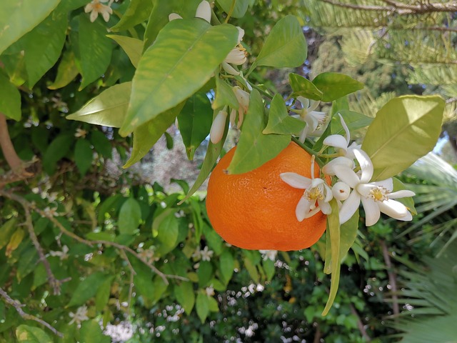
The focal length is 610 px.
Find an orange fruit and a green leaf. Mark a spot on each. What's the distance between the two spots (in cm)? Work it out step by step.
Orange fruit: at (262, 204), depth ~ 34.4 cm
Green leaf: at (176, 68), depth ~ 26.8 cm
Offset in the image plane ~ 7.6 cm
Depth offset = 34.4 - 26.8 = 7.6 cm
Distance = sqrt(offset in the image plane**2 + depth offset**2) = sqrt(7.6**2 + 7.6**2) = 10.7 cm
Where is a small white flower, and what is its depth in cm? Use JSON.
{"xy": [370, 193], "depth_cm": 32.2}
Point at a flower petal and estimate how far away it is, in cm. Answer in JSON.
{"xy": [349, 206], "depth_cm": 32.9}
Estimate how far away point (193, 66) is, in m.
0.27
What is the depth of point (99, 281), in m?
0.84
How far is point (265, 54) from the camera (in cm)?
37.3
